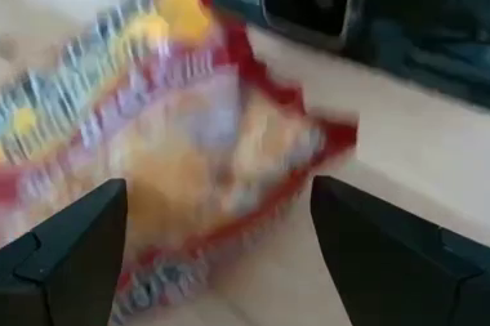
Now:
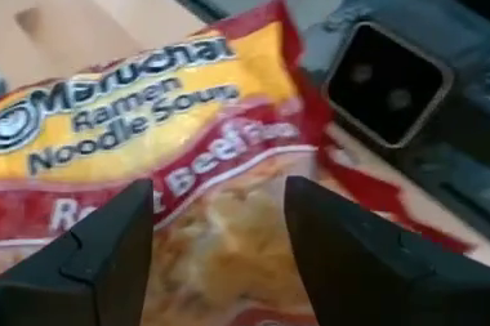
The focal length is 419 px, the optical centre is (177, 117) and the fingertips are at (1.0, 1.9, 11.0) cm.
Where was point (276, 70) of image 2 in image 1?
[195, 8]
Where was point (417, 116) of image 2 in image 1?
[345, 6]
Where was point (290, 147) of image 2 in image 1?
[212, 70]
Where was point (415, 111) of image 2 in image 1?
[343, 2]
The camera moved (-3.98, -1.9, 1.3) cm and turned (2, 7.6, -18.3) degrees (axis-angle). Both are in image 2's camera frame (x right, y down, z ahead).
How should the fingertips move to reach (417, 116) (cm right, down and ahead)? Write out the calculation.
In image 1: (345, 6)
Lens distortion: small
With the camera's turn undone = (345, 6) rotated by (-2, -7.6, 18.3) degrees = (306, 73)
Disparity in x = 306 - 417 = -111 px
Pixels from centre = 306 - 177 = 129 px
Depth = (focal length * move right - pixels from centre * move ahead) / disparity = (419 * (-3.98) - 129 * 1.3) / (-111) = (-1667.62 - 167.7) / (-111) = -1835.32 / (-111) = 16.5 cm
Right of the camera = (x - centre x) * depth / focal length = (417 - 177) * 16.5 / 419 = 9.5 cm
Down from the camera = (y - centre y) * depth / focal length = (116 - 117) * 16.5 / 419 = 0.0 cm
Offset = (right, down, depth) - fingertips = (9.5, 0.0, 16.5) - (1.0, 1.9, 11.0) = (8.5, -1.9, 5.5) cm
Would the fingertips close on that exact spot? no
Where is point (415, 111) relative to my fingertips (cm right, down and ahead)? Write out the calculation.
In image 1: (343, 2)
Lens distortion: small
With the camera's turn undone = (343, 2) rotated by (-2, -7.6, 18.3) degrees = (305, 68)
Disparity in x = 305 - 415 = -110 px
Pixels from centre = 305 - 177 = 128 px
Depth = (focal length * move right - pixels from centre * move ahead) / disparity = (419 * (-3.98) - 128 * 1.3) / (-110) = (-1667.62 - 166.4) / (-110) = -1834.02 / (-110) = 16.7 cm
Right of the camera = (x - centre x) * depth / focal length = (415 - 177) * 16.7 / 419 = 9.5 cm
Down from the camera = (y - centre y) * depth / focal length = (111 - 117) * 16.7 / 419 = -0.2 cm
Offset = (right, down, depth) - fingertips = (9.5, -0.2, 16.7) - (1.0, 1.9, 11.0) = (8.5, -2.1, 5.7) cm
Would the fingertips close on that exact spot? no
